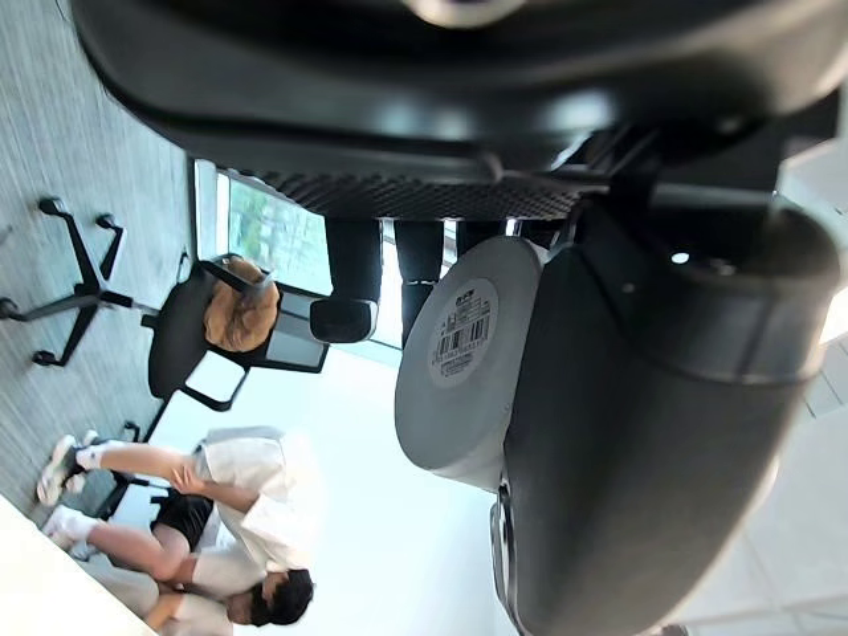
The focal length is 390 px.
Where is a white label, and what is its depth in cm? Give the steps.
Location: (464, 334)
Edge pixels: (440, 386), (486, 279)
Apparent size = sqrt((486 - 440)**2 + (386 - 279)**2) = 116 px
Real size ~ 2.9 cm
Depth = focal length * real size / apparent size = 390 * 2.9 / 116 = 9.8 cm
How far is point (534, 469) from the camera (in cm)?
6.4
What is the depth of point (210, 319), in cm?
137.2
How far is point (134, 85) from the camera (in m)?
0.046
